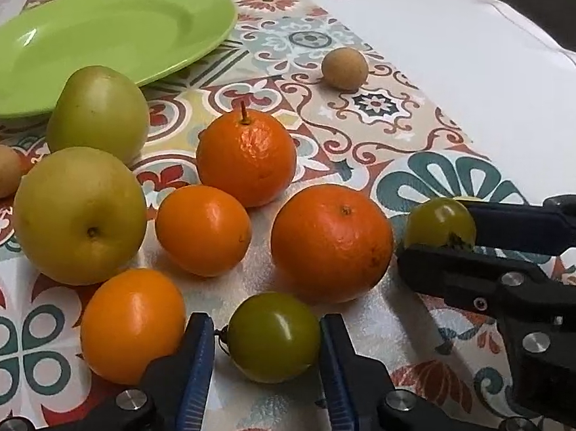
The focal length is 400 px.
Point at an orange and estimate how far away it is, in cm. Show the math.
Position in the image: (202, 225)
Endpoints: (159, 208), (246, 252)
Size in the image = √((246 - 159)² + (252 - 208)²) = 97 px
Actual size ≈ 3.4 cm
Depth = focal length × actual size / size in the image = 400 × 3.4 / 97 = 14.0 cm
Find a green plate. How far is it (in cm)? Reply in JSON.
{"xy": [144, 27], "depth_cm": 27.7}
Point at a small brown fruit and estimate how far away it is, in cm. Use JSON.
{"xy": [344, 69], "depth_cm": 21.8}
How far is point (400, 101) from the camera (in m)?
0.229
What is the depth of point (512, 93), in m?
0.255
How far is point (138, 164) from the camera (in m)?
0.186
